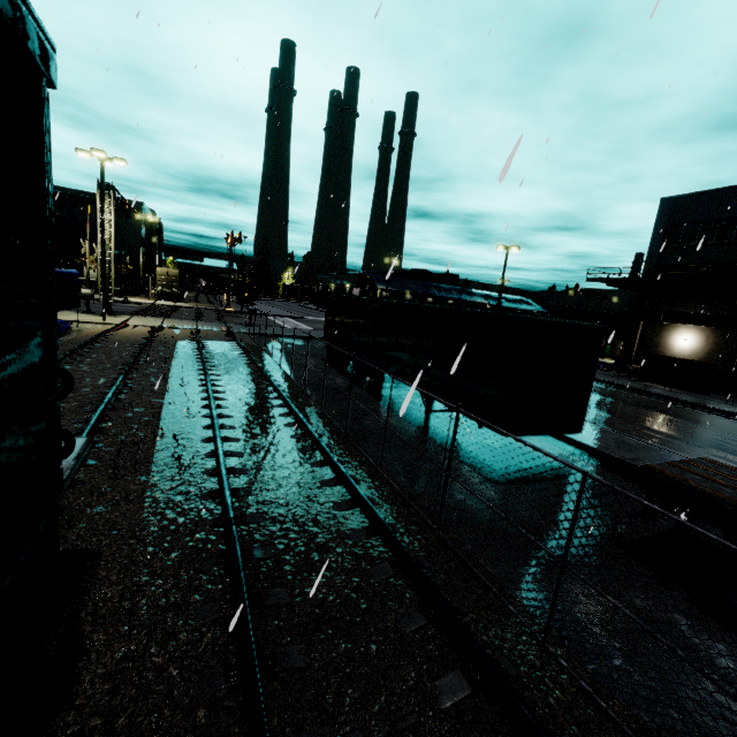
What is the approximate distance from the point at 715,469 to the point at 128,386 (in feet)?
46.6

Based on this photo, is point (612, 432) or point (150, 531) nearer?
point (150, 531)

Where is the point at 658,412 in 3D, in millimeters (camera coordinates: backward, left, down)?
(-17797, -13987, 2141)

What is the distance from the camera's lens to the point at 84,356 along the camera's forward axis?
14.0 meters

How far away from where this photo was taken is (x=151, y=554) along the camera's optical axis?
473 centimetres

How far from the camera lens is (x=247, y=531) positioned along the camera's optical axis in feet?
17.2

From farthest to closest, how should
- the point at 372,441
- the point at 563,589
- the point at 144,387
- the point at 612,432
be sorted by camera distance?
the point at 612,432, the point at 144,387, the point at 372,441, the point at 563,589

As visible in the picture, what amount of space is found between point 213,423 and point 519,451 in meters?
8.55

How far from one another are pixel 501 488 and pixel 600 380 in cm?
2068

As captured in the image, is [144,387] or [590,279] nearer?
[144,387]

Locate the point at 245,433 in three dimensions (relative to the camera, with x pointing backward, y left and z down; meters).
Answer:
(-8.68, 2.89, 1.53)

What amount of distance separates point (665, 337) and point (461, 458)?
3169 cm

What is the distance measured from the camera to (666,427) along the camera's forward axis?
1511 cm

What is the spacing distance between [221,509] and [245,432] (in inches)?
129

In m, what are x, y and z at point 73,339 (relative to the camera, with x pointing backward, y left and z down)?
(-17.31, 13.88, -1.38)

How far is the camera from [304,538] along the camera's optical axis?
17.3 ft

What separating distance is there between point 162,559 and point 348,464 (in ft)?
12.3

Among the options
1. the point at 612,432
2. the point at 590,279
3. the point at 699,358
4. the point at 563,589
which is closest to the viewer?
the point at 563,589

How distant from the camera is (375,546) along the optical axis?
5.26 metres

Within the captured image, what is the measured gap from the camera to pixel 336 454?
8.12m

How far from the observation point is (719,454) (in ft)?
40.8

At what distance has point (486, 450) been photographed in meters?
10.7

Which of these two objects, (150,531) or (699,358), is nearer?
(150,531)
